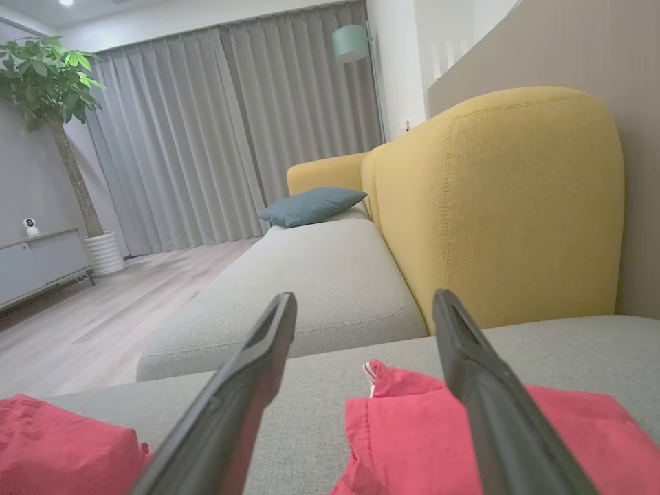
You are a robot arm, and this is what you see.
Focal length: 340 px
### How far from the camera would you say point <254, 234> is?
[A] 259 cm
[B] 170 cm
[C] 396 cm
C

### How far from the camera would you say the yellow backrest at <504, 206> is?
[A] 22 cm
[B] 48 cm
B

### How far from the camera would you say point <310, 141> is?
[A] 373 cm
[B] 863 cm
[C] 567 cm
A

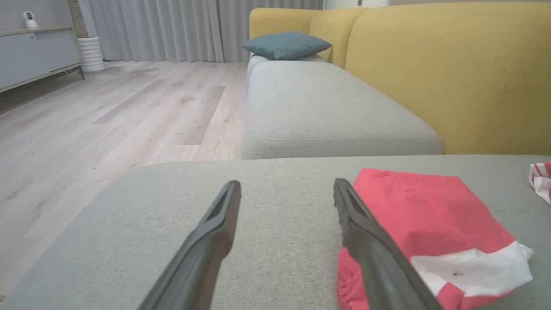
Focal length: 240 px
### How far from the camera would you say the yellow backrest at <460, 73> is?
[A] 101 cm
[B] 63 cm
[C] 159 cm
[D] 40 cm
B

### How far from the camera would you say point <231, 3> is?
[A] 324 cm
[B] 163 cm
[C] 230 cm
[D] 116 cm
A

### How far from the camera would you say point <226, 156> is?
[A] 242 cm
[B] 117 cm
B

